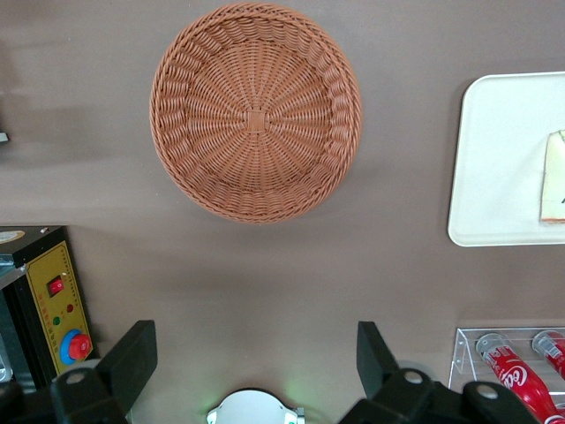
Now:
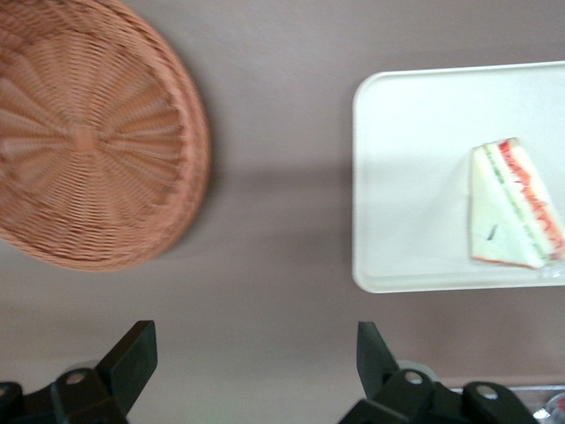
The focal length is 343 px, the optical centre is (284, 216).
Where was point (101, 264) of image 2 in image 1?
[263, 217]
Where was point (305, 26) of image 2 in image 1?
[431, 38]
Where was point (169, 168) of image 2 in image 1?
[317, 145]
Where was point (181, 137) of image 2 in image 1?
[331, 121]
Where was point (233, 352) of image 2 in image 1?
[341, 295]
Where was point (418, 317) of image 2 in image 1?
[493, 268]
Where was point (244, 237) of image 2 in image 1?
[363, 201]
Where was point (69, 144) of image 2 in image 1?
[240, 124]
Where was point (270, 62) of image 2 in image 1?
[402, 65]
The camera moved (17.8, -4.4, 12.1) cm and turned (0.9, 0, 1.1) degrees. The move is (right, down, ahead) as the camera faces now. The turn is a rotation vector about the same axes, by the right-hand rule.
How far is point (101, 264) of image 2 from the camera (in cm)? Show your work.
Same point in image 1: (263, 217)
Lens distortion: small
Corrected for the turn = (263, 217) rotated by (-0.9, 0, -1.1) degrees = (263, 223)
Disparity in x = 263 − 101 = 162 px
Pixels from centre = 263 − 284 = -21 px
Depth = (focal length × move right − pixels from centre × move ahead) / disparity = (343 × 17.8 − (-21) × 12.1) / 162 = (6105.4 − (-254.1)) / 162 = 6359.5 / 162 = 39.3 cm
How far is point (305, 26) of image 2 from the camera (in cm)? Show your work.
Same point in image 1: (431, 38)
Lens distortion: small
Corrected for the turn = (431, 38) rotated by (-0.9, 0, -1.1) degrees = (426, 42)
Disparity in x = 426 − 305 = 121 px
Pixels from centre = 426 − 284 = 142 px
Depth = (focal length × move right − pixels from centre × move ahead) / disparity = (343 × 17.8 − 142 × 12.1) / 121 = (6105.4 − 1718.2) / 121 = 4387.2 / 121 = 36.3 cm
